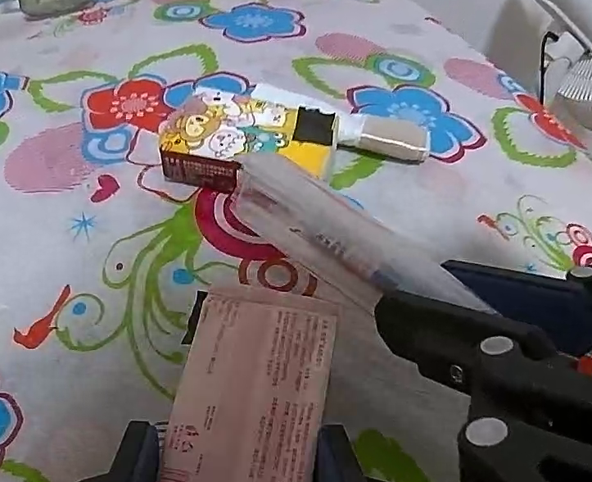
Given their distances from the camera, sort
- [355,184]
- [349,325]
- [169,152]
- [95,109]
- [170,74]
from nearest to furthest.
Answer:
1. [349,325]
2. [169,152]
3. [355,184]
4. [95,109]
5. [170,74]

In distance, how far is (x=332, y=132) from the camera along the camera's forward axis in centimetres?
22.5

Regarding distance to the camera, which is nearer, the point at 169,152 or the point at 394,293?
the point at 394,293

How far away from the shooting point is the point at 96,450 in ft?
0.448

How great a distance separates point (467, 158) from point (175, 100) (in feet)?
0.550

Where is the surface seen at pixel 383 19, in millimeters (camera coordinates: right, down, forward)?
(81, -197, 412)

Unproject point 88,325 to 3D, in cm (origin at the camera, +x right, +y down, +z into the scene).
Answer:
(-7.5, 3.0, 16.9)

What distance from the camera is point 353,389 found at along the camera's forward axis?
161mm

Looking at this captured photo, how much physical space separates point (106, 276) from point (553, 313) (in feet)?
0.513

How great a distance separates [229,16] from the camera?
0.387 metres

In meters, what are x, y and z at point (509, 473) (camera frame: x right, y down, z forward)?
(0.032, 0.032, 0.062)

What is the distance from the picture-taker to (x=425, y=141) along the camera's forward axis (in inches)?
9.74

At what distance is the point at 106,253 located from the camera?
0.638 feet

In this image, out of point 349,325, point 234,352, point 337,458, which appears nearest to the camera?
point 337,458

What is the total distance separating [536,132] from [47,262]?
292mm

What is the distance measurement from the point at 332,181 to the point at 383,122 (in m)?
0.048

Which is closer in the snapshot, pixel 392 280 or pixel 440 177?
pixel 392 280

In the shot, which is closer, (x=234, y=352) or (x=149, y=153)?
(x=234, y=352)

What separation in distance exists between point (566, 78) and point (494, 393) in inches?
27.93

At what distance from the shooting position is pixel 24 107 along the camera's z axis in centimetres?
27.7

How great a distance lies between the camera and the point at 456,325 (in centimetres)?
11.2

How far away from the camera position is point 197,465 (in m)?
0.108

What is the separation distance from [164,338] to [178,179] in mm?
85
